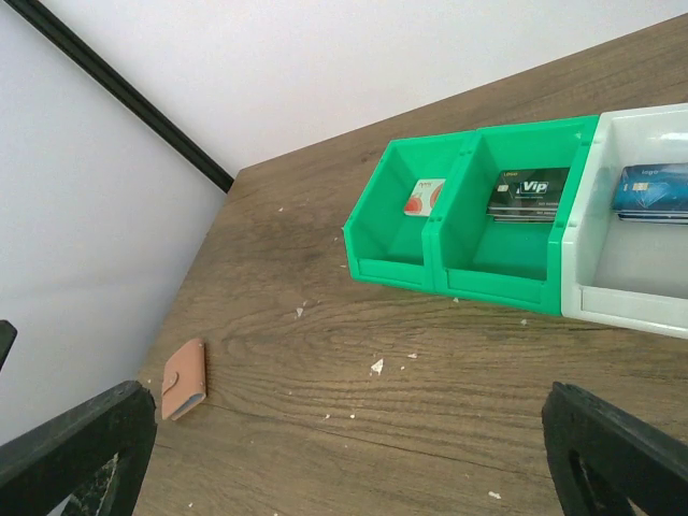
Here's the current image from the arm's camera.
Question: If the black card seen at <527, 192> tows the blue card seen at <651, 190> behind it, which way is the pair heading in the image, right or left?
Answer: Left

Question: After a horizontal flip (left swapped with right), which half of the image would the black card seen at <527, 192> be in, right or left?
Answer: Left

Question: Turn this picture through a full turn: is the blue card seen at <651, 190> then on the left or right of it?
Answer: Right

